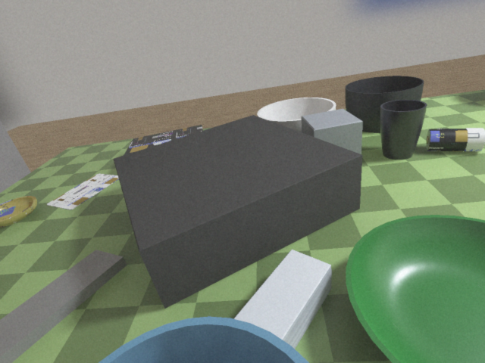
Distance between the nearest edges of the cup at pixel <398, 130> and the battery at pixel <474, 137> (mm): 12 mm
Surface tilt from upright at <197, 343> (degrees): 0 deg
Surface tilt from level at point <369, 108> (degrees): 87 deg
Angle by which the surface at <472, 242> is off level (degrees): 45 deg
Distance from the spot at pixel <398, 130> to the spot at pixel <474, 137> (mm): 81 mm
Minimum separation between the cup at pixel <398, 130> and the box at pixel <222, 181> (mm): 94 mm
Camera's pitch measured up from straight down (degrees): 61 deg
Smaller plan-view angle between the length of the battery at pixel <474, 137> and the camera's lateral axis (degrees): 23 deg
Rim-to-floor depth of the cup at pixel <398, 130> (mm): 53 mm
